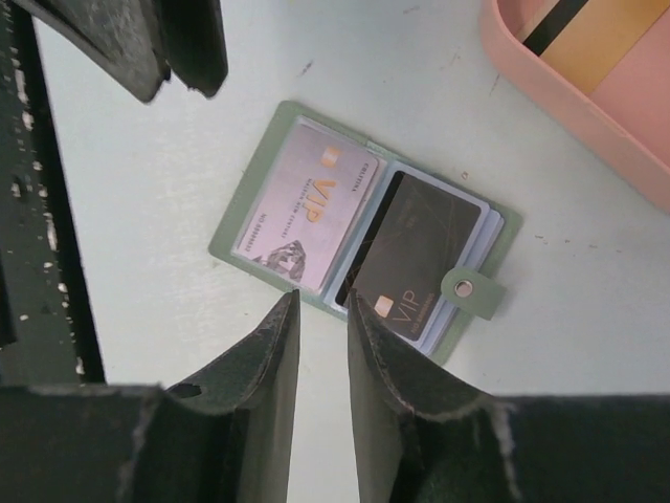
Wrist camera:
pixel [609, 215] depth estimate (cm) ... 26.5
direct distance pixel [634, 331]–pixel [609, 215] (cm) ... 7.0
measured depth of pixel [509, 361] (cm) ... 27.0
nearer to lens (pixel [537, 270] / pixel [384, 396]) ... pixel [384, 396]
pixel [634, 331] distance from lens (cm) ... 26.5
